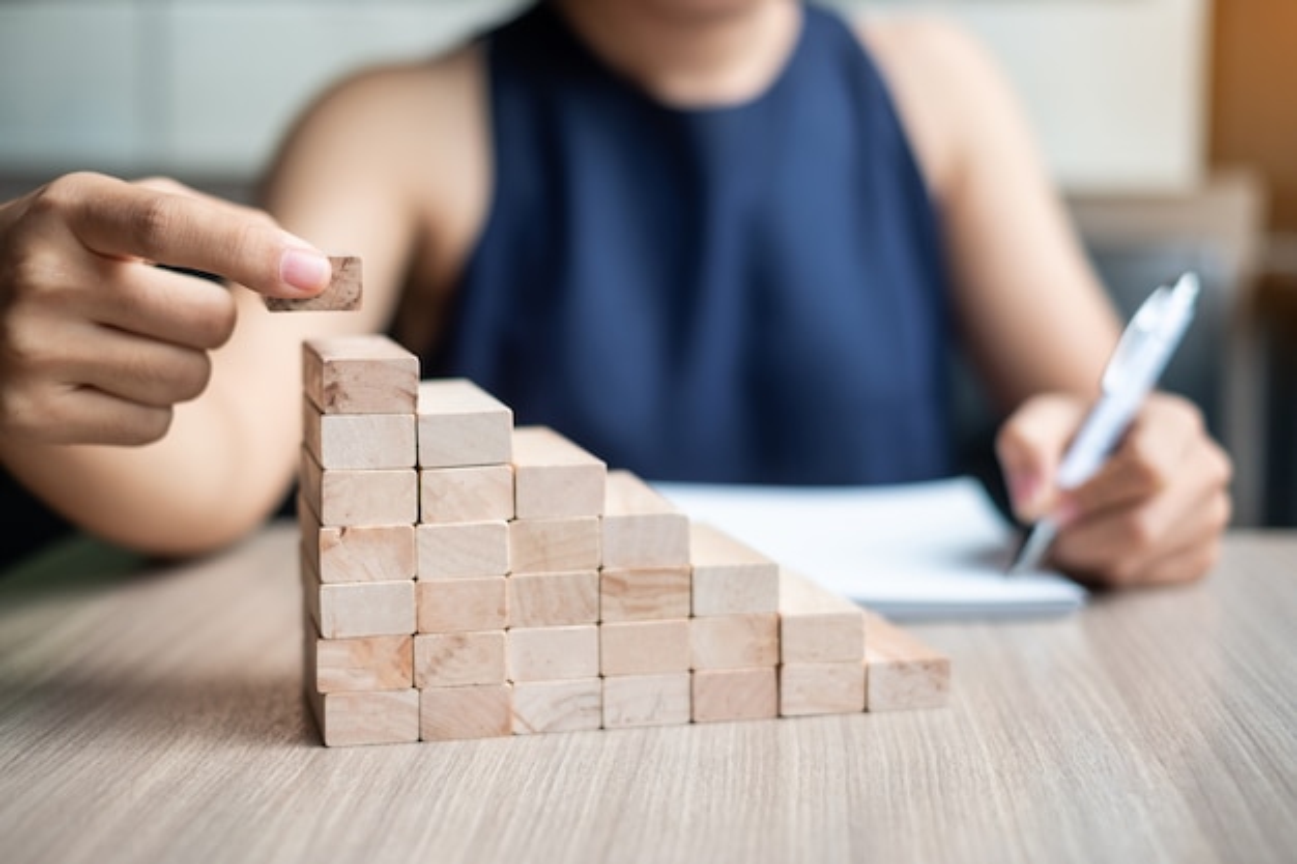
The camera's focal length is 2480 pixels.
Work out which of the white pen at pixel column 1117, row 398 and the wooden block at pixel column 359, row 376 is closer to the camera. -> wooden block
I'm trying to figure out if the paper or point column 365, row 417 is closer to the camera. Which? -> point column 365, row 417
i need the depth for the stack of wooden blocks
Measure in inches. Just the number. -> 26.9
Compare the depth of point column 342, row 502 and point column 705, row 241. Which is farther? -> point column 705, row 241
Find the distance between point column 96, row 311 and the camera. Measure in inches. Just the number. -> 28.5
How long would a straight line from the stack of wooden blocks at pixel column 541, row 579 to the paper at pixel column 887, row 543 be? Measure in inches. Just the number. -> 9.2
